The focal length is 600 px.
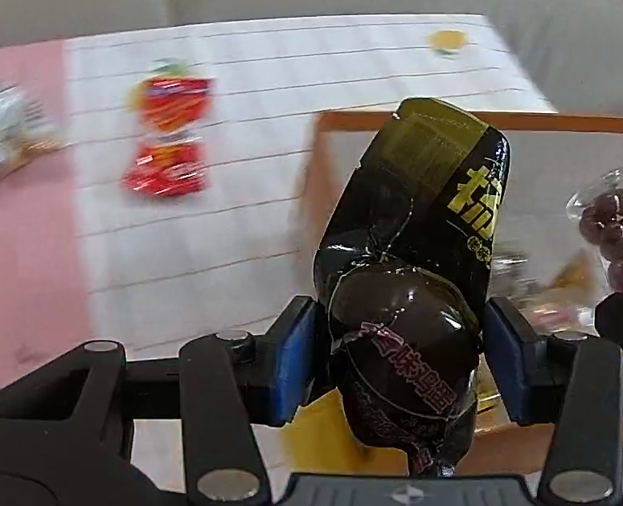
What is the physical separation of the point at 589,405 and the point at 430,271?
0.207 ft

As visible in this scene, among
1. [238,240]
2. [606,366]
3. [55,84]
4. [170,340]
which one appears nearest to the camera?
[606,366]

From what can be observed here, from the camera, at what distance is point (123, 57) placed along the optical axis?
1.708ft

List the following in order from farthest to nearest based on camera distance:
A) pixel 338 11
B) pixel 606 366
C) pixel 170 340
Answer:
pixel 338 11 > pixel 170 340 > pixel 606 366

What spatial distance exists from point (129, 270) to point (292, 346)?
29.3cm

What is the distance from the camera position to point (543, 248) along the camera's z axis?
0.443 meters

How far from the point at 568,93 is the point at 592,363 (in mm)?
896

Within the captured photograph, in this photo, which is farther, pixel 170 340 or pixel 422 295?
pixel 170 340

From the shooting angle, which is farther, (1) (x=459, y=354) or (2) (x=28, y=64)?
(2) (x=28, y=64)

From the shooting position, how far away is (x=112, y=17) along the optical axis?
0.576 meters

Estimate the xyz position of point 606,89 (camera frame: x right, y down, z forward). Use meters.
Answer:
(0.492, -0.268, 0.889)

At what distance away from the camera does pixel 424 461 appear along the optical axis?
0.131m

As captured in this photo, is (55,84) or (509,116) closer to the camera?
(509,116)

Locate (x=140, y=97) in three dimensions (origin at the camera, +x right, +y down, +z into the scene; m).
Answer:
(-0.150, -0.129, 0.490)

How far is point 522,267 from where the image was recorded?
38.7 cm

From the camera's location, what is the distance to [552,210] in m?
0.459

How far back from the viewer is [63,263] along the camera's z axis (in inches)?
14.94

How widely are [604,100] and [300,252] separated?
74.7cm

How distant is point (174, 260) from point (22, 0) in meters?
0.390

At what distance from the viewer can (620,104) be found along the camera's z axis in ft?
3.027

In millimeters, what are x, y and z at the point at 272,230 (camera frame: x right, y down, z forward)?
(-27, -16, 424)

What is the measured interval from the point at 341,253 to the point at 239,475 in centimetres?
8.2

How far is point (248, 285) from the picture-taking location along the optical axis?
39.3cm
